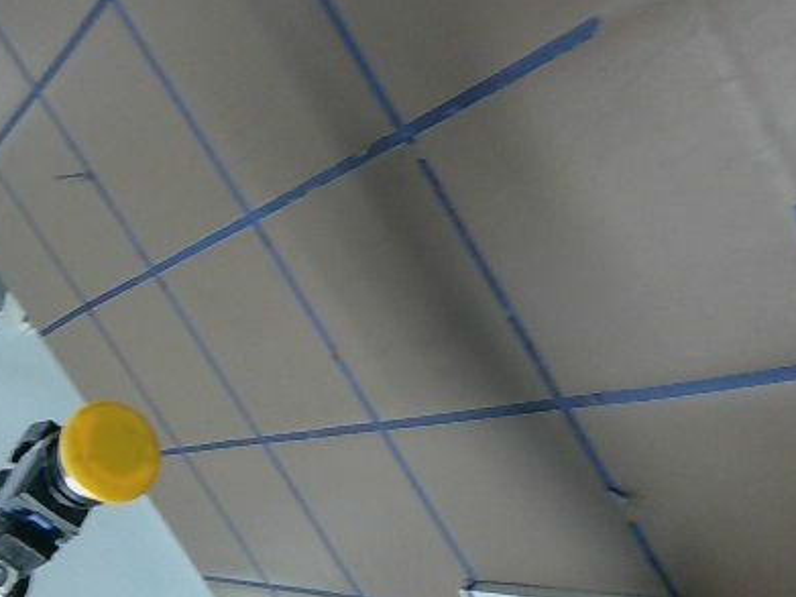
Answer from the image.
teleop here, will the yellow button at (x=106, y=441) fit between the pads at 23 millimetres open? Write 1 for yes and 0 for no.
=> 0
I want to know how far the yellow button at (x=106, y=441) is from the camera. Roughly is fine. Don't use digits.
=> four hundred seventy millimetres
